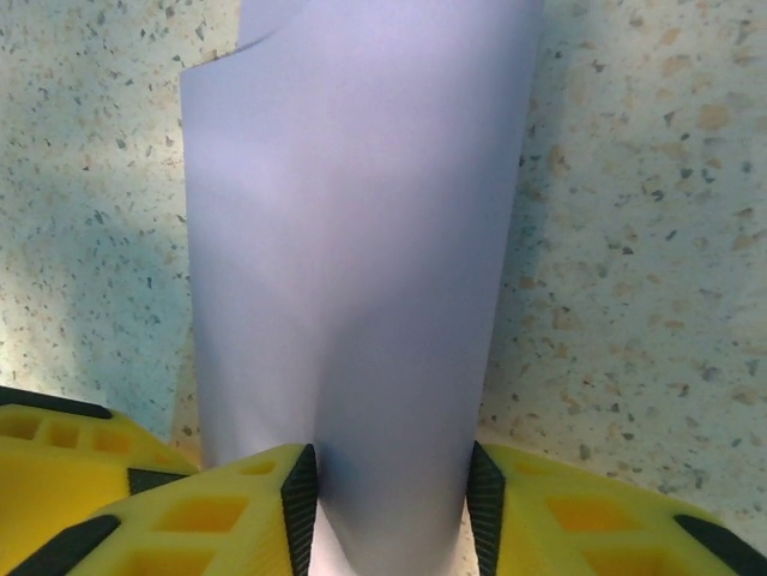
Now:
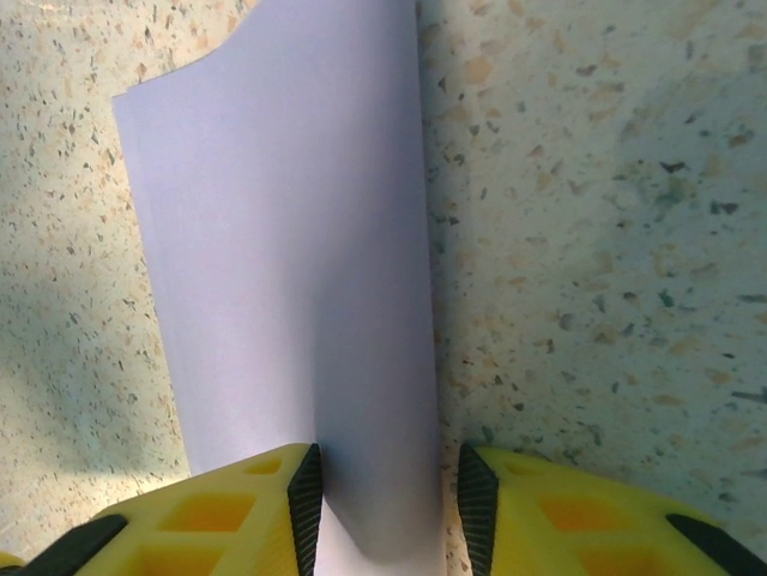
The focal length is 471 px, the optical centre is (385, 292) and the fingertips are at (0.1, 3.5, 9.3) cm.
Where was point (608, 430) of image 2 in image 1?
[713, 477]
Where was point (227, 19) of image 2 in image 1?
out of view
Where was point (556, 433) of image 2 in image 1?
[658, 468]
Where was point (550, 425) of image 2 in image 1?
[655, 460]
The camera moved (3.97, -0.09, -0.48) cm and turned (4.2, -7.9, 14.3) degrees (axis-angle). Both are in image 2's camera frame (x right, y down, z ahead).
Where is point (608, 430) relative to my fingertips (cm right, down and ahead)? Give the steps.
Same point in image 1: (713, 477)
Lens distortion: small
With the camera's turn undone = (713, 477) rotated by (-4.2, 7.9, -14.3) degrees = (880, 434)
Disparity in x = 880 - 608 = 272 px
Pixels from centre = 880 - 385 = 495 px
Depth = (focal length * move right - pixels from centre * move ahead) / disparity = (471 * 3.97 - 495 * (-0.48)) / 272 = (1869.87 - (-237.6)) / 272 = 2107.47 / 272 = 7.7 cm
Right of the camera = (x - centre x) * depth / focal length = (608 - 385) * 7.7 / 471 = 3.6 cm
Down from the camera = (y - centre y) * depth / focal length = (430 - 292) * 7.7 / 471 = 2.3 cm
From the fingertips = (right, down, depth) - fingertips = (3.6, 2.3, 7.7) - (0.1, 3.5, 9.3) = (3.5, -1.2, -1.6) cm
Would the fingertips close on that exact spot? maybe
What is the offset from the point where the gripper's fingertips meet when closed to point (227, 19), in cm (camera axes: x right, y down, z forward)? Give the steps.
Same point in image 1: out of view, so can't triangulate
Depth by eye: about 9.8 cm
Right of the camera = (x - centre x) * depth / focal length = (227 - 385) * 9.8 / 471 = -3.3 cm
Down from the camera = (y - centre y) * depth / focal length = (19 - 292) * 9.8 / 471 = -5.7 cm
From the fingertips = (right, down, depth) - fingertips = (-3.3, -5.7, 9.8) - (0.1, 3.5, 9.3) = (-3.4, -9.2, 0.5) cm
Would the fingertips close on that exact spot? no
